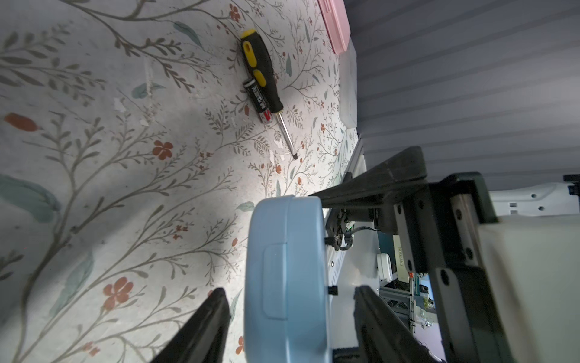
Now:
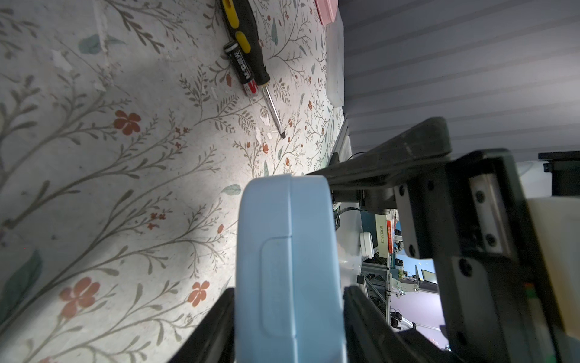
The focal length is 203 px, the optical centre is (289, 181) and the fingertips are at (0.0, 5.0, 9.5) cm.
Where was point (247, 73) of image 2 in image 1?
[263, 103]
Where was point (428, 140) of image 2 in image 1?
[406, 166]
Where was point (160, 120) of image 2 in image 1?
[188, 147]
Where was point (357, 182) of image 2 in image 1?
[355, 202]
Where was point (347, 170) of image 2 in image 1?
[341, 192]
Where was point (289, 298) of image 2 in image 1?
[282, 289]
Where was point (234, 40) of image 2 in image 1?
[252, 77]
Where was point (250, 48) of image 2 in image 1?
[266, 83]
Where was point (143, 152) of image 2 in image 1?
[173, 173]
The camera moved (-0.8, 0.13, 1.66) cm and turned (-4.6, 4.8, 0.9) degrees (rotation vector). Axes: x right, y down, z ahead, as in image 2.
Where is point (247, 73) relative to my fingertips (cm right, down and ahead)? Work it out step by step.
In image 1: (263, 103)
Lens distortion: small
With the camera's turn undone = (263, 103) rotated by (4.6, -4.8, -0.9) degrees = (243, 83)
Disparity in y = 83 - 73 = 10 px
Pixels from centre = 83 - 181 = -98 px
Depth = (focal length * move down - pixels from centre * move ahead) / disparity = (203 * 0.13 - (-98) * 1.66) / 10 = (26.39 - (-162.68)) / 10 = 189.07 / 10 = 18.9 cm
Right of the camera ~ -3.9 cm
Down from the camera ~ -9.4 cm
From the fingertips = (right, down, depth) - fingertips = (-3.9, -9.4, 18.9) - (0.0, 5.0, 9.5) = (-3.9, -14.4, 9.4) cm
Would closing now pinch that exact spot? no
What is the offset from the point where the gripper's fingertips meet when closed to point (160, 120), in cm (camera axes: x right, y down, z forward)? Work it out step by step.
In image 1: (188, 147)
Lens distortion: small, but non-square pixels can throw off triangulation
Depth by eye ~ 13.4 cm
Right of the camera ~ -8.5 cm
Down from the camera ~ -3.8 cm
From the fingertips = (right, down, depth) - fingertips = (-8.5, -3.8, 13.4) - (0.0, 5.0, 9.5) = (-8.5, -8.8, 3.9) cm
Would closing now pinch that exact spot? no
